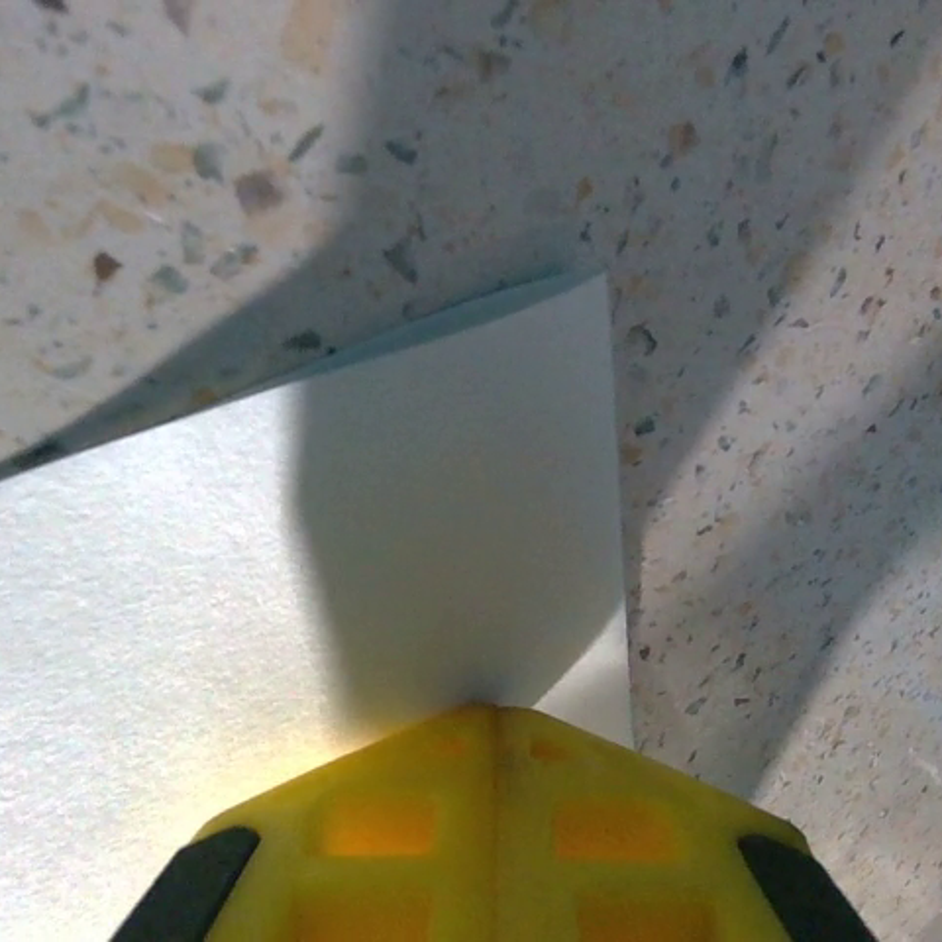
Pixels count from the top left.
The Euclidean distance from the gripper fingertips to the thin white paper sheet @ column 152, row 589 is 5 centimetres.
